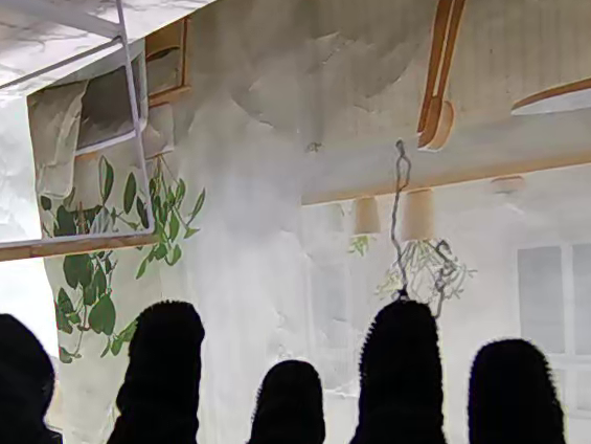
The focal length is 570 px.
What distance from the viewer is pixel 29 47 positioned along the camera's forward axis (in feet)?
1.682

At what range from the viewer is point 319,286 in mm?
653

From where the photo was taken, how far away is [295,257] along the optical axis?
0.674 metres

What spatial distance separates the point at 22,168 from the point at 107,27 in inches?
27.22

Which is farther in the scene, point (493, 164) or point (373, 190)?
point (373, 190)

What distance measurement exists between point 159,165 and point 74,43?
0.311 meters

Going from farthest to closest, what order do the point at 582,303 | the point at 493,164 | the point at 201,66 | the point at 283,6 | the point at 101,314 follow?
the point at 101,314 > the point at 201,66 > the point at 283,6 > the point at 493,164 > the point at 582,303

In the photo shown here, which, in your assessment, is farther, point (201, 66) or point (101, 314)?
point (101, 314)

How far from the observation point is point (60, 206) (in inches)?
37.53

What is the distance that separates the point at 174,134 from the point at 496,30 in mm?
421

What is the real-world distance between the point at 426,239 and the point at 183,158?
1.183 ft

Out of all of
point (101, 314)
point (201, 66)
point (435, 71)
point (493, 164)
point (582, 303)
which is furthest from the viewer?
point (101, 314)

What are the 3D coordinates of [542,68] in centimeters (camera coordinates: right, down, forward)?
(21.9, -13.4, 55.2)

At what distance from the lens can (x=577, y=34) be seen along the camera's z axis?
1.777ft

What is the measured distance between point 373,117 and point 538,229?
0.675 ft

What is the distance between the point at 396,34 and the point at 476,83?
106 mm

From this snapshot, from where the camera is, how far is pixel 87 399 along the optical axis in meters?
0.918

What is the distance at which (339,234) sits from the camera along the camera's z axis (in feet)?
2.115

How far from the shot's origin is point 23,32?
47.9 centimetres

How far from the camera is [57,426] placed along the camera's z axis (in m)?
0.974

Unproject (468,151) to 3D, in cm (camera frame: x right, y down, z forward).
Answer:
(16.4, -6.5, 57.8)

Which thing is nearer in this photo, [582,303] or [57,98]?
[582,303]

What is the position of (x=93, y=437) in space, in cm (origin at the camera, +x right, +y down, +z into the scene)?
(-34.4, 36.4, 91.0)
